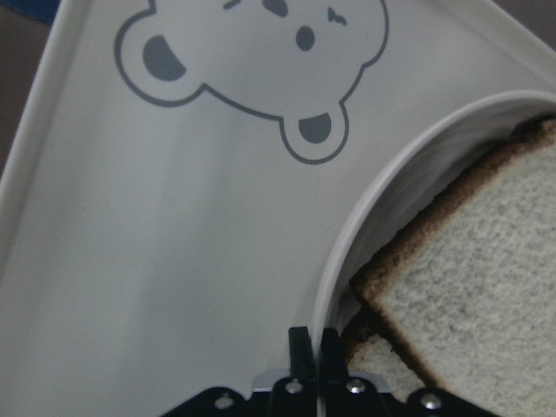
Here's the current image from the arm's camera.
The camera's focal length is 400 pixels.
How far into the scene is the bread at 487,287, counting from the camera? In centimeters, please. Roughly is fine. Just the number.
15
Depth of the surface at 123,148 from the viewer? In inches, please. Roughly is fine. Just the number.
6
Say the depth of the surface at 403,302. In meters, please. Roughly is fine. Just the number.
0.15
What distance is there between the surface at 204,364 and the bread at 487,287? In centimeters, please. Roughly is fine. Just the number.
12
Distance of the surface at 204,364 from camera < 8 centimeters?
No
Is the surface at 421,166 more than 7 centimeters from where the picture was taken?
Yes
